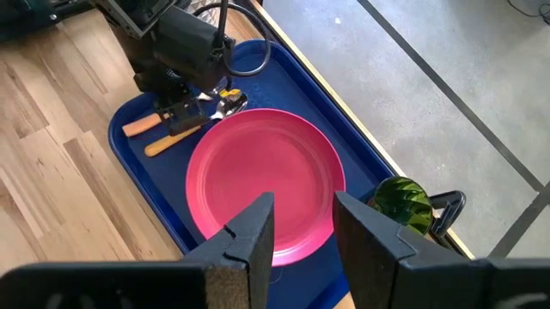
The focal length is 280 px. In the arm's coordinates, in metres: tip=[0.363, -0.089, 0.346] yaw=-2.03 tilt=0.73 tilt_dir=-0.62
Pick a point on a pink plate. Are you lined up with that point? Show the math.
Pink plate: at (257, 185)
Spot straight below the gripper: (255, 245)
Offset right in the picture: about -0.001 m
Offset up in the picture: about 0.094 m
Picture right, in the arm's axes = (cos(yaw), sin(yaw)) = (cos(-2.03), sin(-2.03)) = (-0.443, -0.896)
Picture up, in the arm's axes = (-sin(yaw), cos(yaw)) = (0.896, -0.443)
Move = offset right * picture right + offset up * picture up = -0.001 * (-0.443, -0.896) + 0.094 * (0.896, -0.443) = (0.085, -0.041) m
Goal = tip + move = (0.363, -0.089) + (0.085, -0.041) = (0.448, -0.130) m
Distance to move = sqrt(0.085^2 + (-0.041)^2) = 0.094 m
Lined up (within 0.02 m)? 0.094 >= 0.02, so no
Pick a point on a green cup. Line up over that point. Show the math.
Green cup: at (402, 204)
Spot straight below the gripper: (255, 245)
Offset right in the picture: about 0.222 m
Offset up in the picture: about 0.061 m
Picture right, in the arm's axes = (cos(yaw), sin(yaw)) = (cos(-2.03), sin(-2.03)) = (-0.443, -0.896)
Picture up, in the arm's axes = (-sin(yaw), cos(yaw)) = (0.896, -0.443)
Move = offset right * picture right + offset up * picture up = 0.222 * (-0.443, -0.896) + 0.061 * (0.896, -0.443) = (-0.044, -0.226) m
Goal = tip + move = (0.363, -0.089) + (-0.044, -0.226) = (0.319, -0.315) m
Distance to move = sqrt((-0.044)^2 + (-0.226)^2) = 0.230 m
Already lined up (within 0.02 m)? 0.230 >= 0.02, so no
